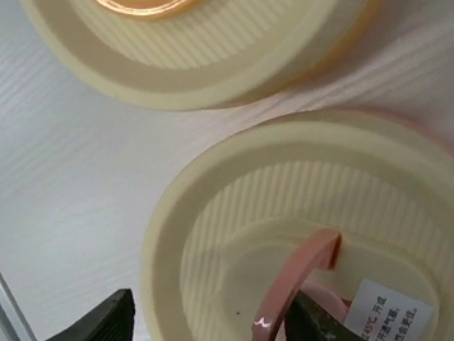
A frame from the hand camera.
### Moving the round cream lid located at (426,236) which way, right or left, would make it more off-centre in the picture?
right

### Would pulling the round cream lid to the left bring it closer to the centre of the photo?
yes

### Suppose the left side of the image were blacked out. Would the arched pink handle be hidden?
no

### Using clock directions with 12 straight ahead, is the arched pink handle nearer 3 o'clock or 9 o'clock for someone behind the camera facing the same way?
3 o'clock

